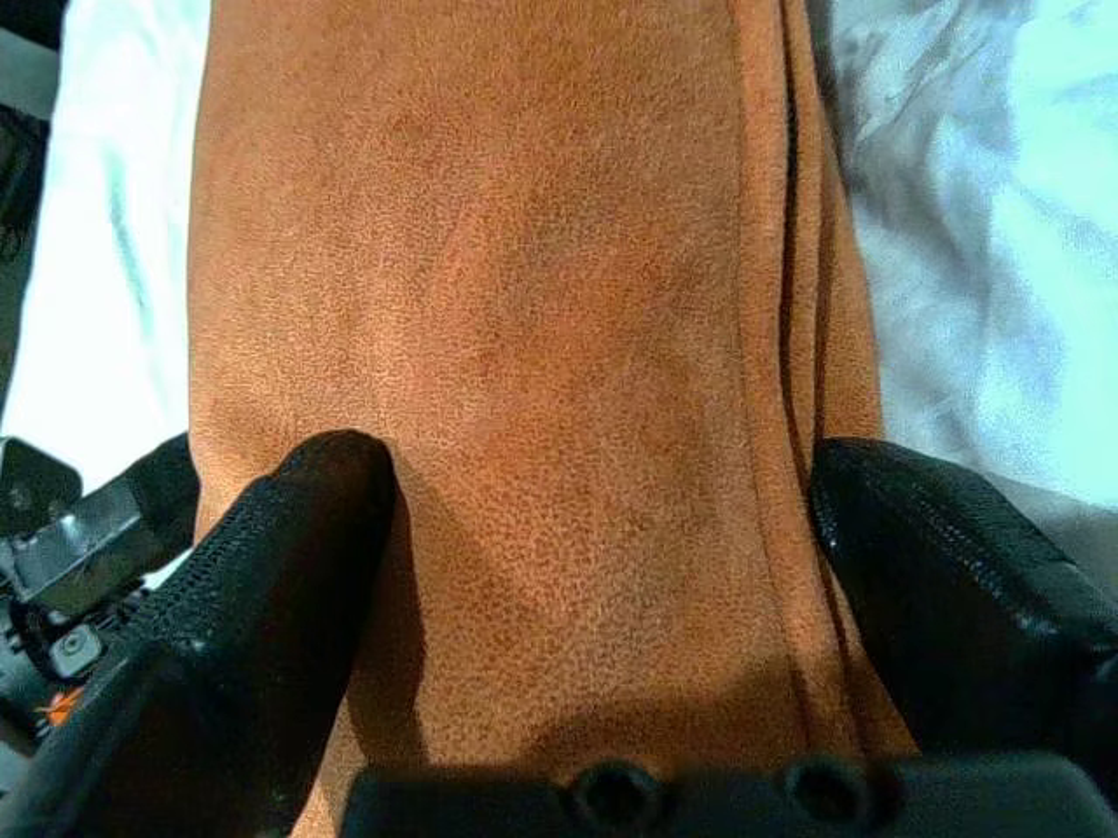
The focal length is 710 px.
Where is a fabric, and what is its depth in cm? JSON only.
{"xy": [530, 243], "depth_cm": 9.8}
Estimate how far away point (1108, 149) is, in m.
0.103
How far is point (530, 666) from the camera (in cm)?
8.3
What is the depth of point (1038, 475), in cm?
10.4
